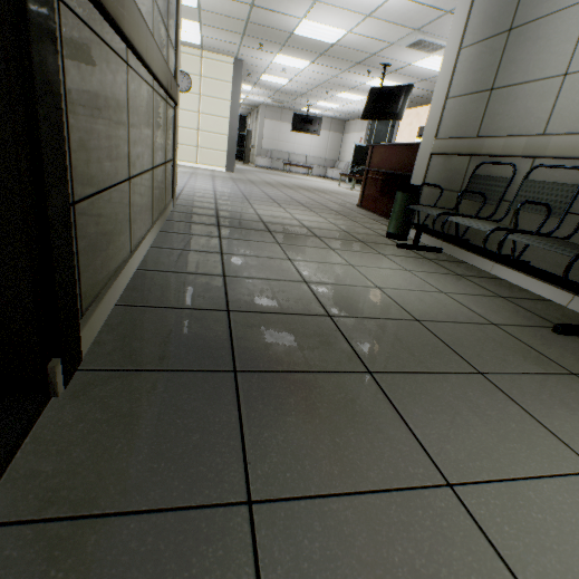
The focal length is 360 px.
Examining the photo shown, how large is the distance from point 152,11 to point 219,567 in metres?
2.75

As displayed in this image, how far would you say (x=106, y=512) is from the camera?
2.25 feet

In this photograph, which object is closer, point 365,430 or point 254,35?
point 365,430

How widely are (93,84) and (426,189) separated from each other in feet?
13.3

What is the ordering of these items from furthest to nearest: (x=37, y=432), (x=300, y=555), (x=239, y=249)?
1. (x=239, y=249)
2. (x=37, y=432)
3. (x=300, y=555)

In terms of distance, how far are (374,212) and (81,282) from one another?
598cm

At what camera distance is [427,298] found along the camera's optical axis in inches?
90.2

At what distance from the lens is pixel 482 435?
1063 mm

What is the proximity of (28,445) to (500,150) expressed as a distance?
391 centimetres

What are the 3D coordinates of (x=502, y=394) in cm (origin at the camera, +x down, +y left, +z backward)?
(40, -80, -131)

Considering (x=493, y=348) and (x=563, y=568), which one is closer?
(x=563, y=568)

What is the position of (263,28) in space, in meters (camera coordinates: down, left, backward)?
(-5.80, 0.56, -8.23)

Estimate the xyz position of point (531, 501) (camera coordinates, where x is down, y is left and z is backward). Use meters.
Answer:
(0.53, -0.60, -0.85)

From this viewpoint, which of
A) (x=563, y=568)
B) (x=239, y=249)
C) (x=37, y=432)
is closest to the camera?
(x=563, y=568)

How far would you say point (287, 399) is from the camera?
109 centimetres

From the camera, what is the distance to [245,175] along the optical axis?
1192 centimetres

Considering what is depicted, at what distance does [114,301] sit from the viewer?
153 cm

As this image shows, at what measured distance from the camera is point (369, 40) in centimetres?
784

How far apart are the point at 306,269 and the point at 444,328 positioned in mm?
1020

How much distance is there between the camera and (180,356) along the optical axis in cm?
124

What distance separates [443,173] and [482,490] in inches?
158

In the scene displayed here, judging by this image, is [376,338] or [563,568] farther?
[376,338]

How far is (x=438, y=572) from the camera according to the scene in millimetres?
657
